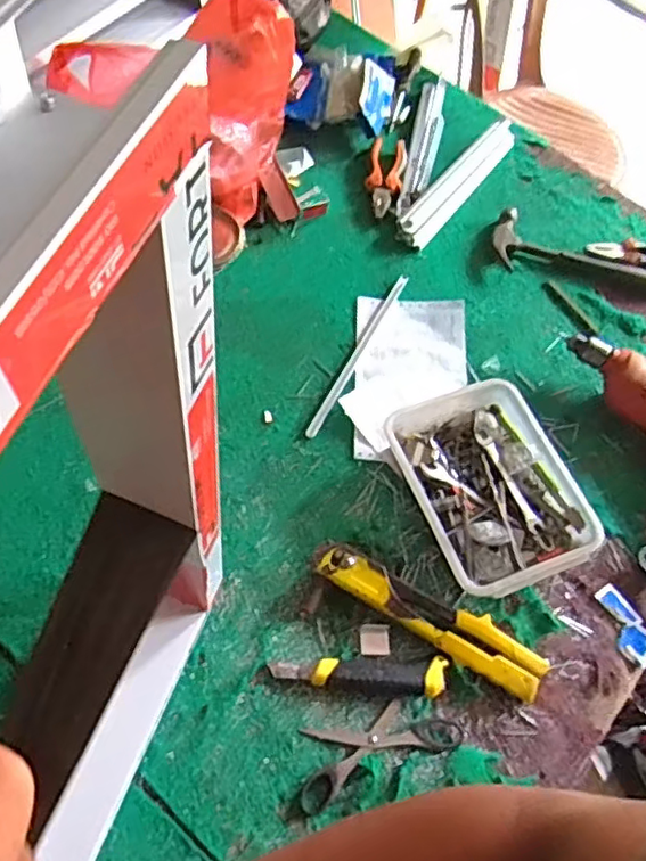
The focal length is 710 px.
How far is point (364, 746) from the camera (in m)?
0.672
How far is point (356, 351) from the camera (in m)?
0.881
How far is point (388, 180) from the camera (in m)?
1.019
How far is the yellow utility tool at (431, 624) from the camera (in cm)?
71.8
